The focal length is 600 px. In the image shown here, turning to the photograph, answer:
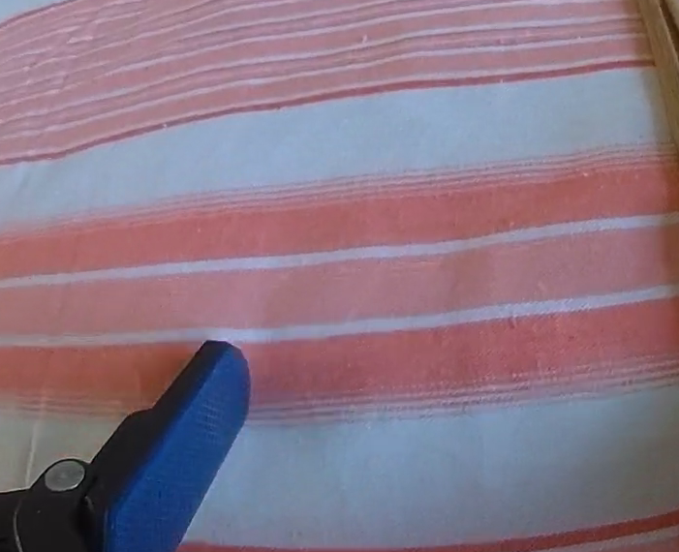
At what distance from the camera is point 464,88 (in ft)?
0.469

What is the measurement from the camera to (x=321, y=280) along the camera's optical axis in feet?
0.426

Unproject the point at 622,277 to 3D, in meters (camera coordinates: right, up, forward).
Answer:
(0.057, -0.001, 0.112)

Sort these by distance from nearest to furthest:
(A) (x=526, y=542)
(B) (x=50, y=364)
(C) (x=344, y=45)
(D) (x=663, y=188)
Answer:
(A) (x=526, y=542) < (D) (x=663, y=188) < (B) (x=50, y=364) < (C) (x=344, y=45)

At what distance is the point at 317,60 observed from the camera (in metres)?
0.160

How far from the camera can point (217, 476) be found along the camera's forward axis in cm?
11.7

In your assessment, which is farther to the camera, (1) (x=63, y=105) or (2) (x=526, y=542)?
(1) (x=63, y=105)

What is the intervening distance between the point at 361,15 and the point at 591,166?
83mm

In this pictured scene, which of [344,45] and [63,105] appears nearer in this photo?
[344,45]

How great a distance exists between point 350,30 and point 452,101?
43 millimetres

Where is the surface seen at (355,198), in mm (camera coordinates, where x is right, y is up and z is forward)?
(4, 18, 137)

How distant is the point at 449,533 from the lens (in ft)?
0.332

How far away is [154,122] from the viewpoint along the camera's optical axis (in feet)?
0.543

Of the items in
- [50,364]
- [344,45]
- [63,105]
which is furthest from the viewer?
[63,105]

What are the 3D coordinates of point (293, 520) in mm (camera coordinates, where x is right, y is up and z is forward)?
(-11, -47, 109)

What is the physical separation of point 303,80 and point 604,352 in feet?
0.344

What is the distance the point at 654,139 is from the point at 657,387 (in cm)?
6.0

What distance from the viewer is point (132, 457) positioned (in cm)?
8.6

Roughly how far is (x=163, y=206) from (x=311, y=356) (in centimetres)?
5.8

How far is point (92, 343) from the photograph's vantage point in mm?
138

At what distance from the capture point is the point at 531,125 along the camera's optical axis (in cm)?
13.4

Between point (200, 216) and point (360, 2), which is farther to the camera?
point (360, 2)

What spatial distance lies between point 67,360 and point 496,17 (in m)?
0.146
